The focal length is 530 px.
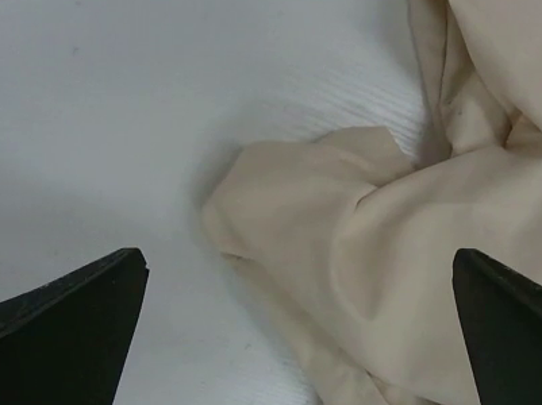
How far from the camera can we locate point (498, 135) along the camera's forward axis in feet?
0.889

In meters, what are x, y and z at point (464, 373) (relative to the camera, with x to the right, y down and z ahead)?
(0.089, 0.079, 0.237)

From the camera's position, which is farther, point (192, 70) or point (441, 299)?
point (192, 70)

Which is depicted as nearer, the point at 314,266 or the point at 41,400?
the point at 41,400

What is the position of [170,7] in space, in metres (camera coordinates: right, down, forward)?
(-0.052, -0.103, 0.284)

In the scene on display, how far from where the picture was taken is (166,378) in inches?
11.54

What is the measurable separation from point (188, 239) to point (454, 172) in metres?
0.144

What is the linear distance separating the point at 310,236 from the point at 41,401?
15.3 centimetres

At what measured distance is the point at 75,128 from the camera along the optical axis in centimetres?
28.4

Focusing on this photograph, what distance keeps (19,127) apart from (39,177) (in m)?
0.027

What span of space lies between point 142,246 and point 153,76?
90 millimetres

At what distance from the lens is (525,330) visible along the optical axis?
94mm

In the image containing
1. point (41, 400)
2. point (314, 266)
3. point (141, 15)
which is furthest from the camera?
point (141, 15)

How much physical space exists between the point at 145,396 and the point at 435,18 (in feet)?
0.861

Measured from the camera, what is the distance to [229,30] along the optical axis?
0.941ft

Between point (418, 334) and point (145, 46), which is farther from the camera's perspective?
point (145, 46)

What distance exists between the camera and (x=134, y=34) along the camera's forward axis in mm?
284

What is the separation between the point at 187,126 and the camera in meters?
0.288

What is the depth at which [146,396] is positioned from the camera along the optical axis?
29.3cm

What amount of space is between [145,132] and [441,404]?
20.3cm

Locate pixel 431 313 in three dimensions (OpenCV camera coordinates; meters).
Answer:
(0.075, 0.052, 0.240)

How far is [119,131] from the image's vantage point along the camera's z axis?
0.285 meters

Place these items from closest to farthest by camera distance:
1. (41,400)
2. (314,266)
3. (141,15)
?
(41,400) → (314,266) → (141,15)
